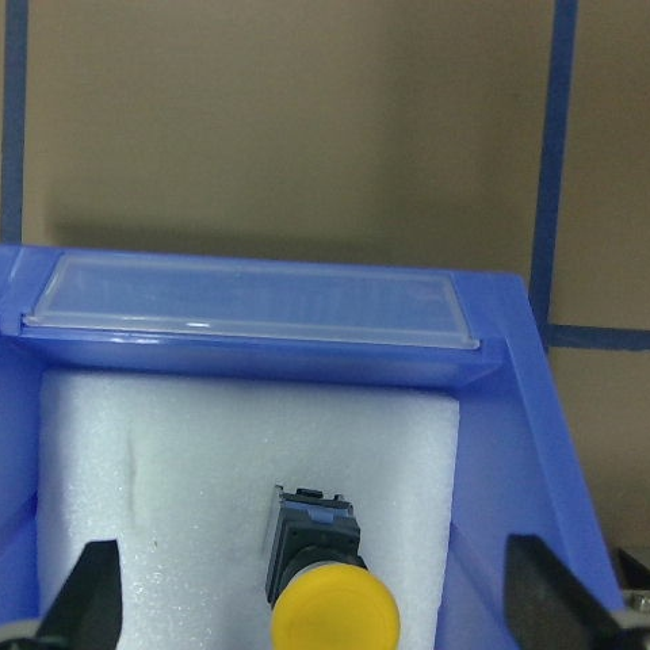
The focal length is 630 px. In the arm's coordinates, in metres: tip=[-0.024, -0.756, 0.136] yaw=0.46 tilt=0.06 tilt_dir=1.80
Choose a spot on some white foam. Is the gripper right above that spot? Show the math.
White foam: at (228, 448)
Spot straight below the gripper: (287, 454)
Error right in the image ≈ -0.024 m
Error up in the image ≈ 0.003 m
Image right, in the arm's axes = (cos(yaw), sin(yaw)) = (cos(0.46), sin(0.46)) = (0.896, 0.444)
Image up, in the arm's axes = (-sin(yaw), cos(yaw)) = (-0.444, 0.896)
Move = error right × image right + error up × image up = -0.024 × (0.896, 0.444) + 0.003 × (-0.444, 0.896) = (-0.023, -0.008) m
Target = tip + move = (-0.024, -0.756) + (-0.023, -0.008) = (-0.047, -0.764) m
Distance to move = √((-0.023)² + (-0.008)²) = 0.024 m
Lined up (within 0.02 m)? 0.024 ≥ 0.02, so no
